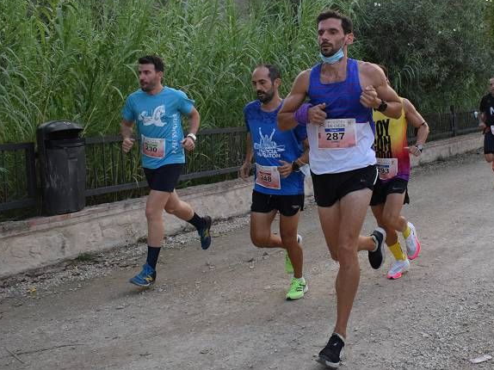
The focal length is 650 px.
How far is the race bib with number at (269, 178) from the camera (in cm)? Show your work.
Opposite edges: (255, 177), (280, 177)
Physical size: about 20.6 cm
Size in the image = 280 - 255 = 25 px
Depth = focal length * physical size / size in the image = 650 * 20.6 / 25 = 535.6 cm
